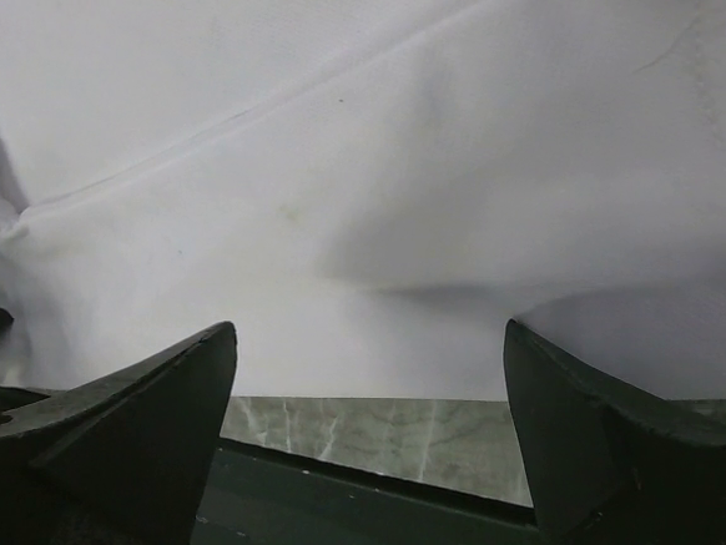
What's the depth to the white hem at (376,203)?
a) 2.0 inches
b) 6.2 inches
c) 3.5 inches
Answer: b
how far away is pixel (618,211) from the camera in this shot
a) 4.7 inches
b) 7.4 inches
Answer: a
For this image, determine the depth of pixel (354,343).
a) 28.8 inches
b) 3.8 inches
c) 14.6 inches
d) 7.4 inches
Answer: d
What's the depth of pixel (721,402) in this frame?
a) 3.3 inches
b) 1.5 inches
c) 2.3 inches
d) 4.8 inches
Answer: d
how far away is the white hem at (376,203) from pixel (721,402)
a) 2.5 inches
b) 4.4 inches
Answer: b
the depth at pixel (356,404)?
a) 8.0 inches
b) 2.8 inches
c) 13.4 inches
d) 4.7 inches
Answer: a
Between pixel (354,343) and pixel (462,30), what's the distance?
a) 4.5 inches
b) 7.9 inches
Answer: a
